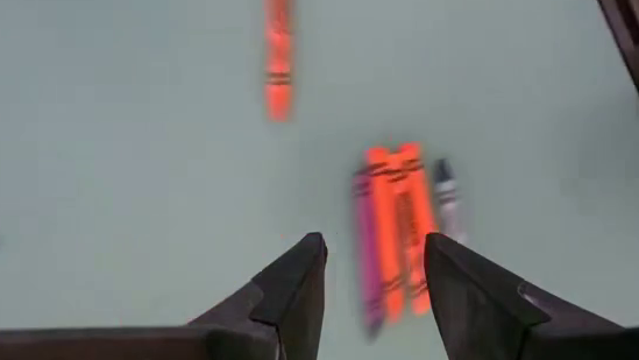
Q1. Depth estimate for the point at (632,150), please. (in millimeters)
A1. It's about 192 millimeters away.

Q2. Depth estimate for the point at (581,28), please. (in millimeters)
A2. It's about 185 millimeters away.

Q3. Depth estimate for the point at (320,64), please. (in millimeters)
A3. It's about 191 millimeters away.

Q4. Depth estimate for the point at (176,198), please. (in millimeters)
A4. It's about 204 millimeters away.

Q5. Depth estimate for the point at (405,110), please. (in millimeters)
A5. It's about 191 millimeters away.

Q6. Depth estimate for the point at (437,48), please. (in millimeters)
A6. It's about 187 millimeters away.

